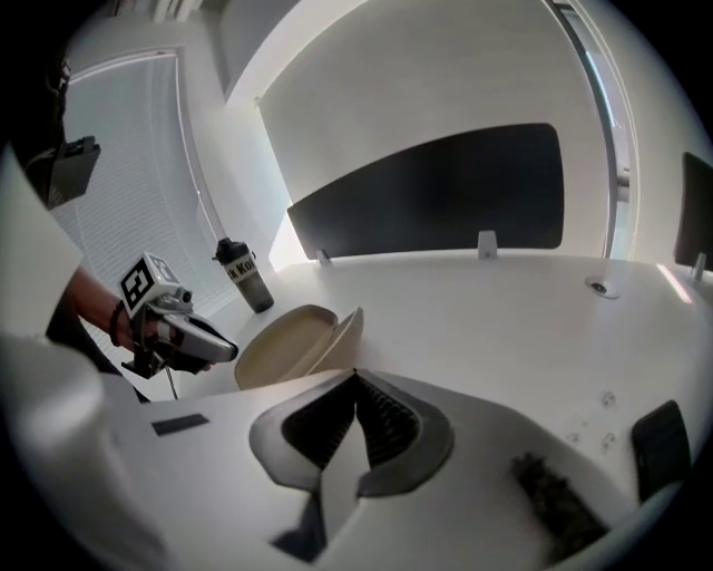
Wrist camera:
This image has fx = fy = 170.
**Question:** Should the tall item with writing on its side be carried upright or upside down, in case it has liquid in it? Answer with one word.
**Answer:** Upright

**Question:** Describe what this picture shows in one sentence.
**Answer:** A wide-angle view over a gripper's dark jaws shows a white table with a few objects on it, while a person on the left holds a device with a black-and-white marker cube.

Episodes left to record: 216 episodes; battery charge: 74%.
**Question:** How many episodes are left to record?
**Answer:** There are 216 episodes left to record.

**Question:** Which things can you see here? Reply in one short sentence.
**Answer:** I can see gripper jaws, a beige curved object, a shaker-style bottle, a handheld device with a marker cube, a dark panel, a white table and part of a person.

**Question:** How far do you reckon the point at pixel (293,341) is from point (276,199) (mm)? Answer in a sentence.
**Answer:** The Euclidean distance from the point at pixel (293,341) to point (276,199) measures 857mm.

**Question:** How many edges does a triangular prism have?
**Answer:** A triangular prism has nine edges.

